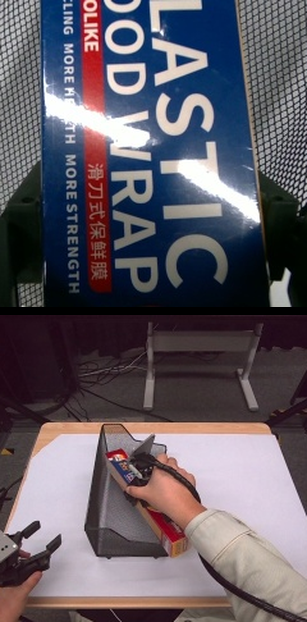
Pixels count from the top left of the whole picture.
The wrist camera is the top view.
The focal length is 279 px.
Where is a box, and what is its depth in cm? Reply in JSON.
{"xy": [146, 147], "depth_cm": 6.2}
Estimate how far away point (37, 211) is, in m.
0.071
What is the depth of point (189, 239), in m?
0.060
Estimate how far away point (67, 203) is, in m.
0.061
